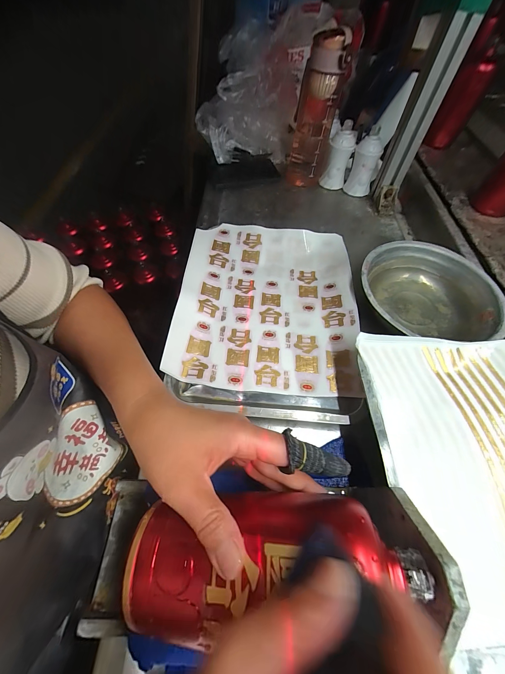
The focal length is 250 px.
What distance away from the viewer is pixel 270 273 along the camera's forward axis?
0.44 meters

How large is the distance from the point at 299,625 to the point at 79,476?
0.22m

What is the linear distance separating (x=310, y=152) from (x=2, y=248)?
1.987 feet

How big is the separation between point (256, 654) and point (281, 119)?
908 millimetres

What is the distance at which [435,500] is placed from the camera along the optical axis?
0.783 ft

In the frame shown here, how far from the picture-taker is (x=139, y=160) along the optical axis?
1.33 m

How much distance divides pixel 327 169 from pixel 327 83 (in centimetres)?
14.2

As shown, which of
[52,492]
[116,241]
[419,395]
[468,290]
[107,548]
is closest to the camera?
[52,492]

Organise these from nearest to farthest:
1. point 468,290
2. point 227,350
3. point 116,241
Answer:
point 227,350
point 468,290
point 116,241

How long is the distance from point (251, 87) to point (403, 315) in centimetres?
65.0

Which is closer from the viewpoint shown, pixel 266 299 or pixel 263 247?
pixel 266 299

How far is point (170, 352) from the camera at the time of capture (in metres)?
0.32

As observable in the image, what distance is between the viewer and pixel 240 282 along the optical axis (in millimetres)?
426

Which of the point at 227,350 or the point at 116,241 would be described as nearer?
the point at 227,350

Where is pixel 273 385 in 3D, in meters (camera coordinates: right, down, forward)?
(0.028, 0.063, 0.332)

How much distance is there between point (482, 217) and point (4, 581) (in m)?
0.82

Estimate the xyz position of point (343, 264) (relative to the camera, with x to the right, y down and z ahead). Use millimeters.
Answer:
(158, -125, 437)

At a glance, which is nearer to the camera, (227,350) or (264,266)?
(227,350)

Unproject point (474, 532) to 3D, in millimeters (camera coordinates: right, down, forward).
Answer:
(198, 175, 226)

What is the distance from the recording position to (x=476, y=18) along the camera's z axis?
347 millimetres

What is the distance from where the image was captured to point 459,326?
38.4 cm

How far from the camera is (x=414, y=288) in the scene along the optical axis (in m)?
0.43

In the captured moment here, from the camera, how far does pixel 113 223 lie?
0.89m
